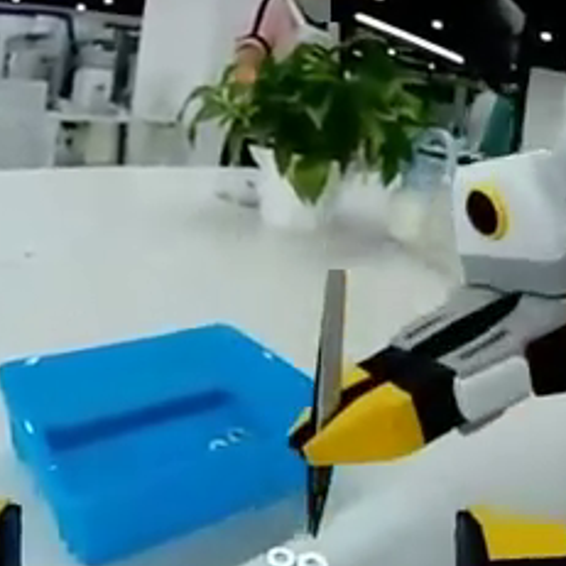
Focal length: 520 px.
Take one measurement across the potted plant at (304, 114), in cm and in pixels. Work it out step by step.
True span ≈ 22.9 cm
Edges: (277, 59), (339, 187)
Span in the image = √((339 − 277)² + (187 − 59)²) = 142 px
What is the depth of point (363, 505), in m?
0.276
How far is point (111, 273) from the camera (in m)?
0.571
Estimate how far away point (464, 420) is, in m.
0.196
